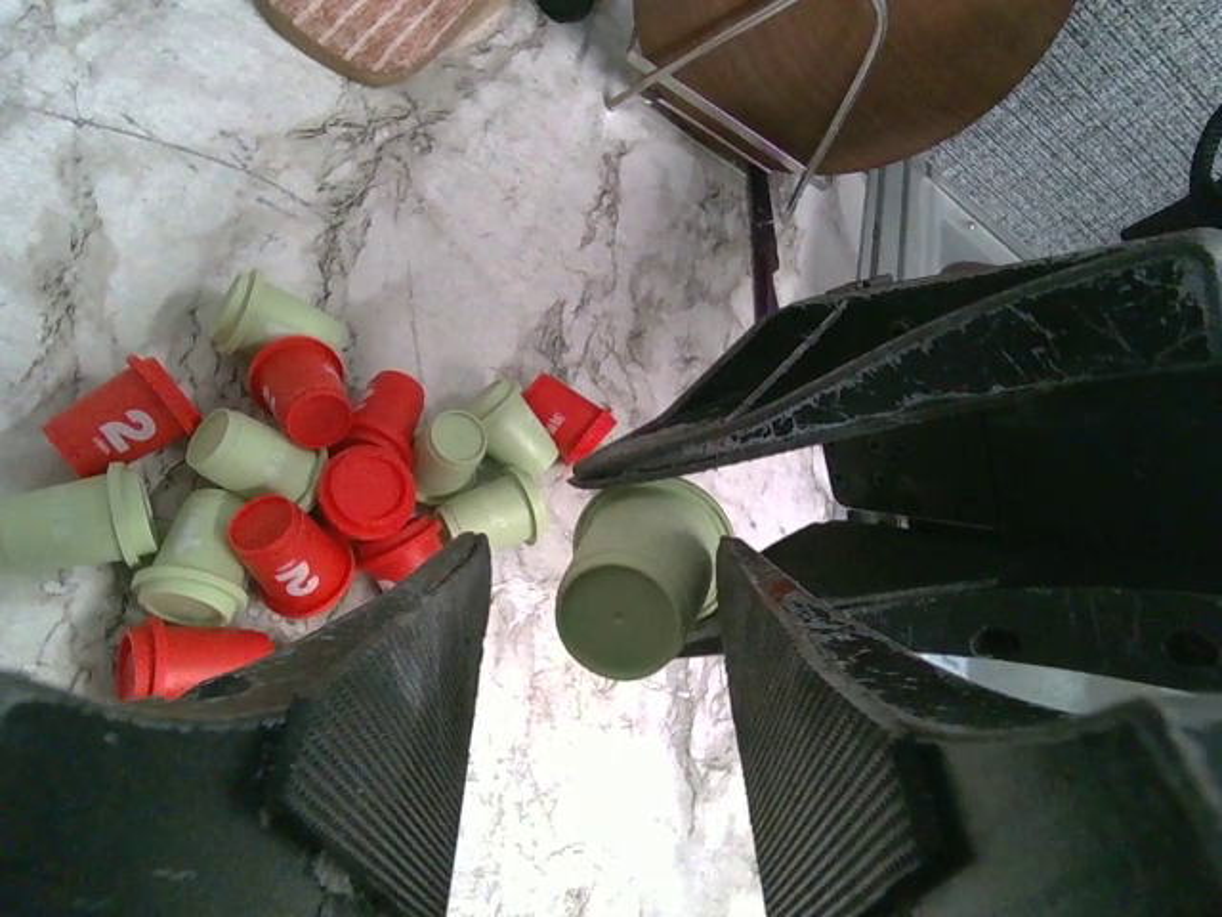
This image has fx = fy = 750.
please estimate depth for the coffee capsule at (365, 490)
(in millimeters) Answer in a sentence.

The coffee capsule at (365, 490) appears at a camera distance of 279 millimeters.

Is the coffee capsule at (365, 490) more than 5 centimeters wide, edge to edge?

no

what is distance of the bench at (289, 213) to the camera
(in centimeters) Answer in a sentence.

Along the camera's viewing axis, the bench at (289, 213) is 34.6 centimeters out.

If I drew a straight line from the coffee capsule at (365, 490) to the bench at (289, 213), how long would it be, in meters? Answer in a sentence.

Measured point to point, the coffee capsule at (365, 490) and the bench at (289, 213) are 0.154 meters apart.

